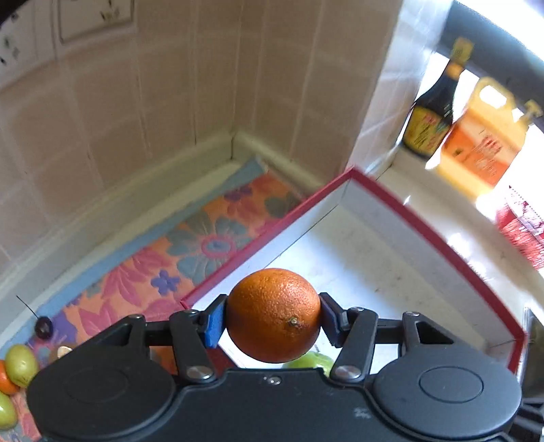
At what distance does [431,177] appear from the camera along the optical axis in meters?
0.432

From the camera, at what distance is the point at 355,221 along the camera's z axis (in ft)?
0.998

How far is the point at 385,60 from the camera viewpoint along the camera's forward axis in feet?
0.597

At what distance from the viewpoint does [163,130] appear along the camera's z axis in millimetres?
282

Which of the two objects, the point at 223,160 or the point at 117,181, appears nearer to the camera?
the point at 117,181

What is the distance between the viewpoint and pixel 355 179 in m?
0.271

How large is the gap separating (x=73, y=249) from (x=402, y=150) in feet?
1.903

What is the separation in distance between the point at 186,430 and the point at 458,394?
65mm

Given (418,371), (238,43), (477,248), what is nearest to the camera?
(418,371)

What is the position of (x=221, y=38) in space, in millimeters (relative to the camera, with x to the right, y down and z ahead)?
(-66, -253, 243)

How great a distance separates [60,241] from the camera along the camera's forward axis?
0.225 m

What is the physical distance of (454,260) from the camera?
0.222 metres

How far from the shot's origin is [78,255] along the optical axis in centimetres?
25.5

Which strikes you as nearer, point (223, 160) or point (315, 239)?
point (315, 239)

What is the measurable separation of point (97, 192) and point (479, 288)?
1.502 ft

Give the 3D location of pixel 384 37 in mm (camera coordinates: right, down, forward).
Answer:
(103, -187, 165)

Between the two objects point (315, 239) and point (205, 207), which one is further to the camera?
point (205, 207)

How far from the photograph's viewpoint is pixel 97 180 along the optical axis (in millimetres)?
243

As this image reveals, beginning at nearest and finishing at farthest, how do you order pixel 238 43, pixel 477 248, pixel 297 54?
pixel 297 54 → pixel 238 43 → pixel 477 248

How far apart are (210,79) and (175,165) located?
0.420ft

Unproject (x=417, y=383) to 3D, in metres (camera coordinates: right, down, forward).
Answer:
(0.037, 0.038, 0.050)

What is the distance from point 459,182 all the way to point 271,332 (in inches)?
20.06

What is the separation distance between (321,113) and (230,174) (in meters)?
0.176
